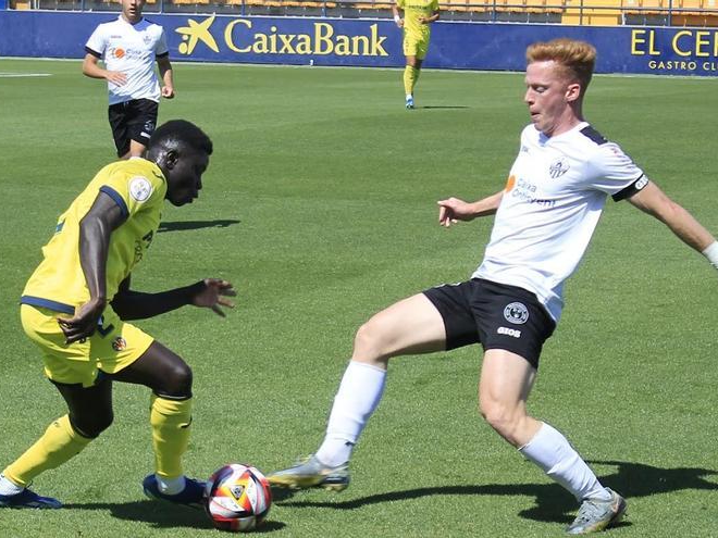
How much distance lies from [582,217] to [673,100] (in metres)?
45.9

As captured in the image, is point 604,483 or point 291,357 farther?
point 291,357

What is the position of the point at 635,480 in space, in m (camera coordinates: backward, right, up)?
(-12.58, 1.20, -0.92)

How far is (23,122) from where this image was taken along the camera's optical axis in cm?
4457

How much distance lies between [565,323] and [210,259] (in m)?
5.03

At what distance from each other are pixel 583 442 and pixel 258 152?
2384 cm

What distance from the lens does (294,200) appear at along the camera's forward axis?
29.3 meters

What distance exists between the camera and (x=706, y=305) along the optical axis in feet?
65.8

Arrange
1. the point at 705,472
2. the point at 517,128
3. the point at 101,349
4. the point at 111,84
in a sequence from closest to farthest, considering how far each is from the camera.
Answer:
the point at 101,349 → the point at 705,472 → the point at 111,84 → the point at 517,128

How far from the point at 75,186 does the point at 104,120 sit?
14.6m

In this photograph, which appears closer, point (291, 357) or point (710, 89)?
point (291, 357)

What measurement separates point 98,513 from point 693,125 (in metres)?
34.8

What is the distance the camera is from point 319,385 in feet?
51.4

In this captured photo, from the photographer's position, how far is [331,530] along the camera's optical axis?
1125 centimetres

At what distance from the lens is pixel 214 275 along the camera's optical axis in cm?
2206

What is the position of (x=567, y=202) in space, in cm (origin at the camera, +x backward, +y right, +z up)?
(-1155, 83, 26)

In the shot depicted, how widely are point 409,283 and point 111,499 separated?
9.47m

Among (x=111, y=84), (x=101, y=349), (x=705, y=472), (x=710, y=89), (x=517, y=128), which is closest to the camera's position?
(x=101, y=349)

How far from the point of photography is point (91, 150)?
37.4m

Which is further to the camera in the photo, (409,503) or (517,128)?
(517,128)

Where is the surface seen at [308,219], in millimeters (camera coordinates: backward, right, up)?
(-27063, -472, 467)

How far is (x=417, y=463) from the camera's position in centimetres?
1297

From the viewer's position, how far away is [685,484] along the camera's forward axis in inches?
490
